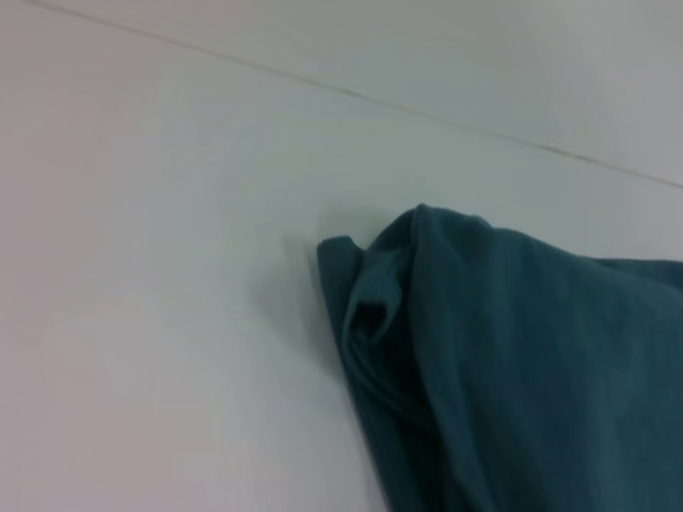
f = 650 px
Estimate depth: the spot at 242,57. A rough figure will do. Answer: 13 in.
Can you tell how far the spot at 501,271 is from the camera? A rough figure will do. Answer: 10 in.
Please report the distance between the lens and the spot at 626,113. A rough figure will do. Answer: 20 in.
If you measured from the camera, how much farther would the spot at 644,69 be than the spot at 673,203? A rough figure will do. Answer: 6 in.
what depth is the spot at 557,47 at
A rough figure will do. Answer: 21 in.
